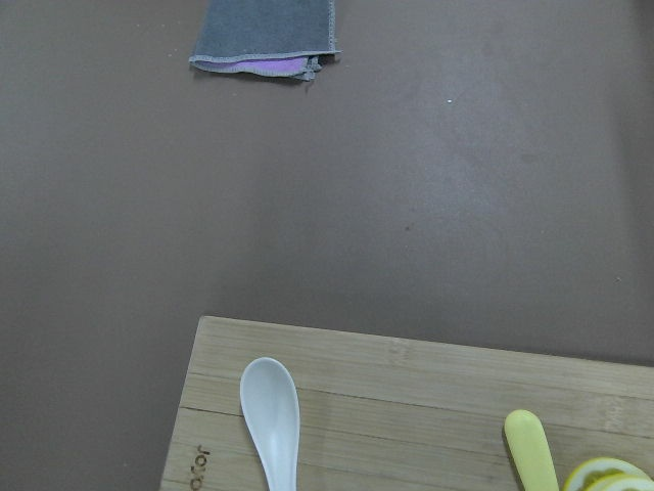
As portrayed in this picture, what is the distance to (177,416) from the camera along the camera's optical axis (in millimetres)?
317

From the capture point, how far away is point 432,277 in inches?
13.76

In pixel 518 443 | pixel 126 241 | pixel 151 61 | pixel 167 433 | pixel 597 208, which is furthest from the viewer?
pixel 151 61

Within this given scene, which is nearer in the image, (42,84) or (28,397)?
(28,397)

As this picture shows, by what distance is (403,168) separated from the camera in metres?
0.385

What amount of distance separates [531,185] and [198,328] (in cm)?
27.4

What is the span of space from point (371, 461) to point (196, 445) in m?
0.114

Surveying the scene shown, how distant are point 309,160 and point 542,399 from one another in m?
0.247

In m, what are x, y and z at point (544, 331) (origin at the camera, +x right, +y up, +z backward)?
(0.149, -0.061, -0.327)

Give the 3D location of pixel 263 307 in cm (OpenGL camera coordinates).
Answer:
(-4.9, -4.8, -35.6)

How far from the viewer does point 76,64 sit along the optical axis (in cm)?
46.5

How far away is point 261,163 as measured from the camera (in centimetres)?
40.1

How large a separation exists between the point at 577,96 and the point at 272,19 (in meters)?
0.280

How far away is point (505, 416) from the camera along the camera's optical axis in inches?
11.58

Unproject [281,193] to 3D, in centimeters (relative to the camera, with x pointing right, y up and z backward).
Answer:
(-3.8, 4.1, -38.9)

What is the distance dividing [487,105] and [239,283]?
0.827 ft

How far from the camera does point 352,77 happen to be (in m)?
0.423

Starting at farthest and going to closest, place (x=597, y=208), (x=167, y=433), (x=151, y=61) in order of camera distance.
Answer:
(x=151, y=61) > (x=597, y=208) > (x=167, y=433)

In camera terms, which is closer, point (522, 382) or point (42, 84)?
point (522, 382)

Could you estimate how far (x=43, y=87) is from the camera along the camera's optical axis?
1.508ft

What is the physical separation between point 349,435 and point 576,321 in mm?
174

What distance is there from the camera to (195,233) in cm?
38.4

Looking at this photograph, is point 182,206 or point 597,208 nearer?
point 597,208
